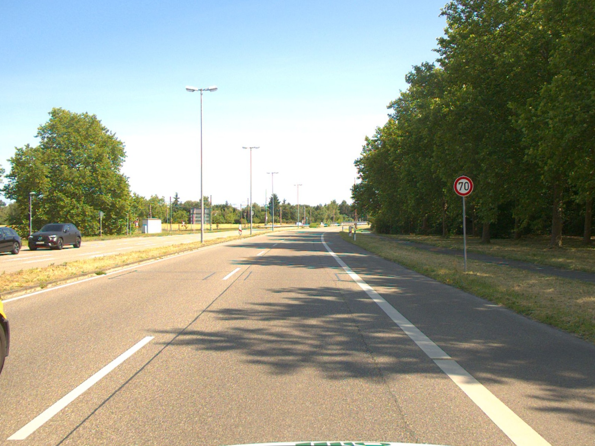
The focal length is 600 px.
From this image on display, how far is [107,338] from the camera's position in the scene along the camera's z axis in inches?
319

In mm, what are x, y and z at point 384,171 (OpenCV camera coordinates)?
(9343, -5256, 64355)

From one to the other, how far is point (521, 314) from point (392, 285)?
197 inches

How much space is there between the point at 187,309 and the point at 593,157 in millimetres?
21672

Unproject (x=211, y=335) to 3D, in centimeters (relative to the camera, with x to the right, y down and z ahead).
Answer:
(-117, 148, 827)

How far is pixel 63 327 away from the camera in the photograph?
9012mm

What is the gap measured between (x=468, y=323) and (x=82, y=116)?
258 feet

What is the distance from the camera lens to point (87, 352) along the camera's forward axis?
24.0ft

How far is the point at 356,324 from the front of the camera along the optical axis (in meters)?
9.17

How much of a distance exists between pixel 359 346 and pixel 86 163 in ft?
254

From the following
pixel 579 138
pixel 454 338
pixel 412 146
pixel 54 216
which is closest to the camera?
pixel 454 338

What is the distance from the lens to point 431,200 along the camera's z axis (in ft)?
163

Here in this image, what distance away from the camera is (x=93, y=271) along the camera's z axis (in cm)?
1757

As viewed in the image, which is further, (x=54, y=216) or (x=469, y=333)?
(x=54, y=216)

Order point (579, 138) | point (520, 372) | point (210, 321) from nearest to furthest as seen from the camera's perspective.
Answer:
point (520, 372) < point (210, 321) < point (579, 138)

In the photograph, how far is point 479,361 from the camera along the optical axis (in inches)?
267

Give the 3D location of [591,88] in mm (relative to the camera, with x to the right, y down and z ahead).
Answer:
(10525, -4592, 21254)

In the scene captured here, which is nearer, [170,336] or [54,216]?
[170,336]

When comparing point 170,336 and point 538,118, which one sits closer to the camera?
point 170,336

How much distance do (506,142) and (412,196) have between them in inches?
585

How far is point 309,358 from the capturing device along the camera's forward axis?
22.9 ft

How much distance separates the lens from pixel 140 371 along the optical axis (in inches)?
251

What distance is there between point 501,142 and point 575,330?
2458cm
